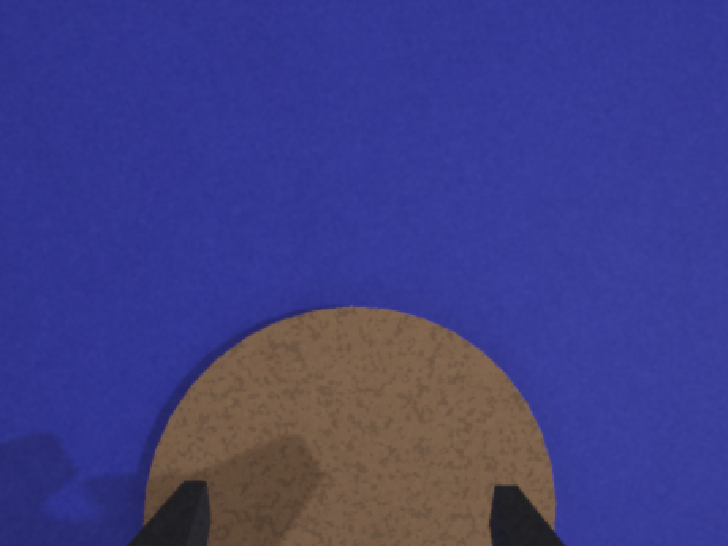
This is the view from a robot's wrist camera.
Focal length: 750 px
- Depth estimate for the coaster at x=352, y=486, please.
1: 19cm 2: 38cm
- 1
- Range to point x=674, y=542?
1: 8cm 2: 20cm 3: 5cm 4: 13cm
- 2
- How much is the distance from the coaster at x=352, y=486 to point x=720, y=211?
1: 12cm 2: 7cm
- 1
- What's the camera depth reading for point x=303, y=399?
1: 13cm 2: 19cm 3: 9cm 4: 6cm
- 2
